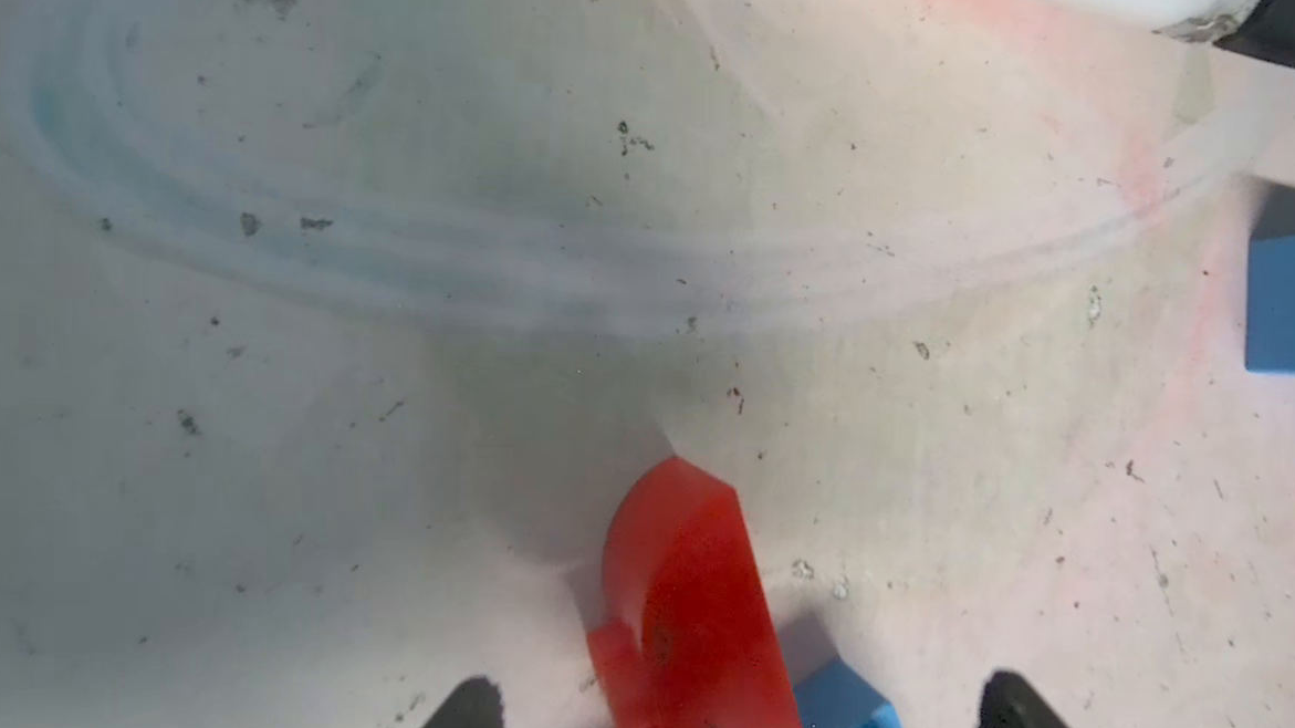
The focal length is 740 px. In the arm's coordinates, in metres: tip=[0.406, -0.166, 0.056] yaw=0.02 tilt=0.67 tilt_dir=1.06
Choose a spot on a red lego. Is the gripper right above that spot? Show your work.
Red lego: pixel (685, 645)
Where the gripper would land: (711, 655)
Gap right in the picture ≈ -0.004 m
Gap up in the picture ≈ 0.001 m
Picture right, in the arm's axes = (cos(yaw), sin(yaw)) = (cos(0.02), sin(0.02)) = (1.000, 0.020)
Picture up, in the arm's axes = (-sin(yaw), cos(yaw)) = (-0.020, 1.000)
Move = gap right * picture right + gap up * picture up = -0.004 * (1.000, 0.020) + 0.001 * (-0.020, 1.000) = (-0.004, 0.001) m
Goal = tip + move = (0.406, -0.166) + (-0.004, 0.001) = (0.402, -0.165) m
Length of the move = sqrt((-0.004)^2 + 0.001^2) = 0.004 m
Lined up (within 0.02 m)? 0.004 < 0.02, so yes
